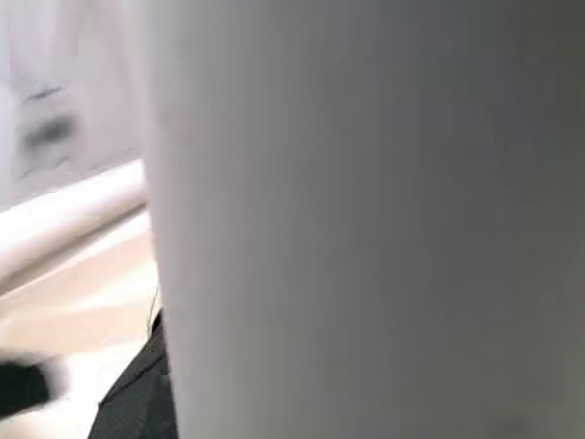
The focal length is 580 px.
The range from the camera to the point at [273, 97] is 4.2 cm.
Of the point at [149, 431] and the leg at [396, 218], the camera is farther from the point at [149, 431].
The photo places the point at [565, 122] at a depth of 4.1 cm.
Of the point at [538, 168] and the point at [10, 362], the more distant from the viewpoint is the point at [10, 362].
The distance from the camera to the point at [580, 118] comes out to 4.0 cm.
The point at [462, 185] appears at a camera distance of 4.2 cm.
